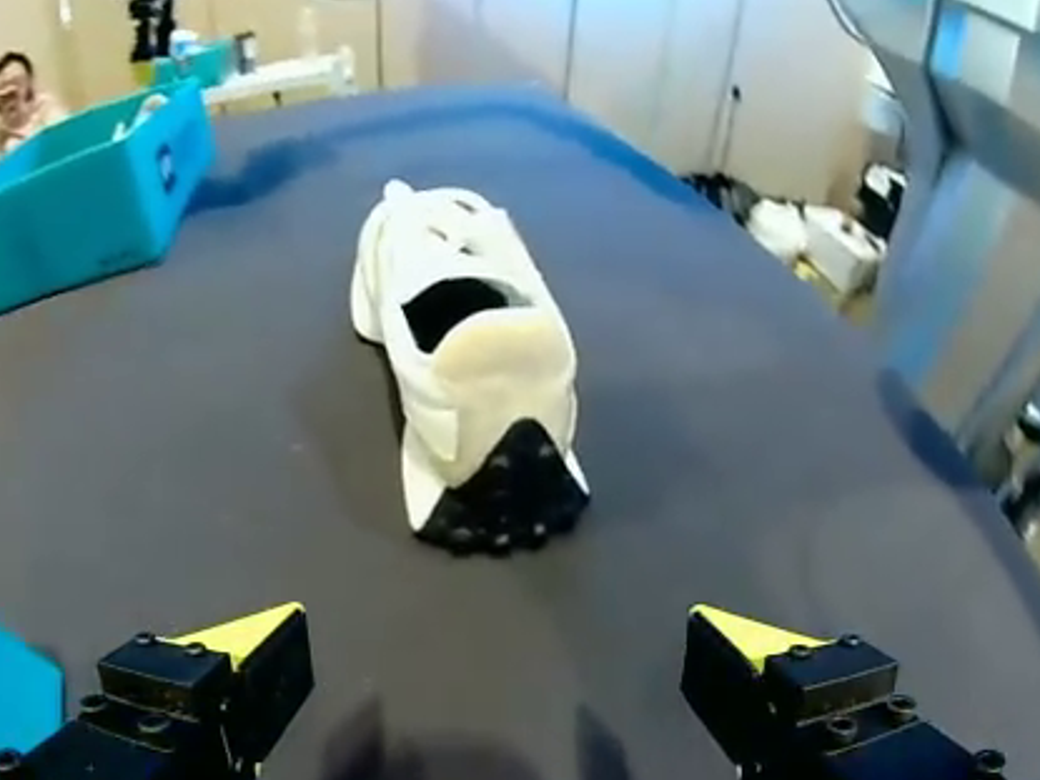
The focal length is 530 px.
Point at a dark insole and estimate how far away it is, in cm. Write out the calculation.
Location: (447, 302)
Edge pixels: (411, 330), (491, 283)
Size in the image = sqrt((491 - 411)^2 + (330 - 283)^2) = 93 px
True size ≈ 4.3 cm
Depth = focal length * true size / size in the image = 530 * 4.3 / 93 = 24.5 cm
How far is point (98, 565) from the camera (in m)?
0.23
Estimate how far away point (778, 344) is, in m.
0.40
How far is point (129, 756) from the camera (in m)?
0.05
